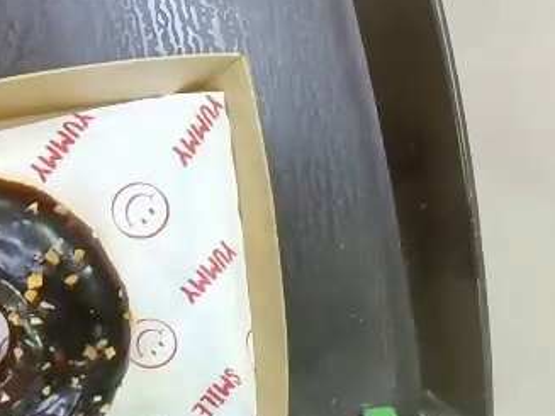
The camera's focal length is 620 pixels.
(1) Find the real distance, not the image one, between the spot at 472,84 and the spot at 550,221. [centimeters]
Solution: roughly 13.4 centimeters
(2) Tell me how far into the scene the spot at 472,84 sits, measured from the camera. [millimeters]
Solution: roughly 437 millimeters
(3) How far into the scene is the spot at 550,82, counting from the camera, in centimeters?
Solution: roughly 44.9 centimeters
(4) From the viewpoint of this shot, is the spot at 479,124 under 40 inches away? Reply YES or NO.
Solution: YES
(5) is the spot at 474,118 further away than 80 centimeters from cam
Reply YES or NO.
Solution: NO
